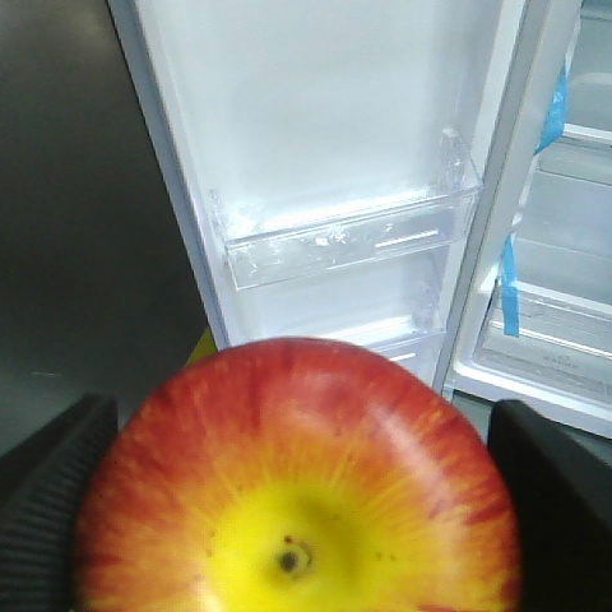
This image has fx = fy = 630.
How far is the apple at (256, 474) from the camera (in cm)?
9.5
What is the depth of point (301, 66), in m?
0.564
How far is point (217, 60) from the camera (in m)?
0.534
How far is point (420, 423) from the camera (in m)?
0.096
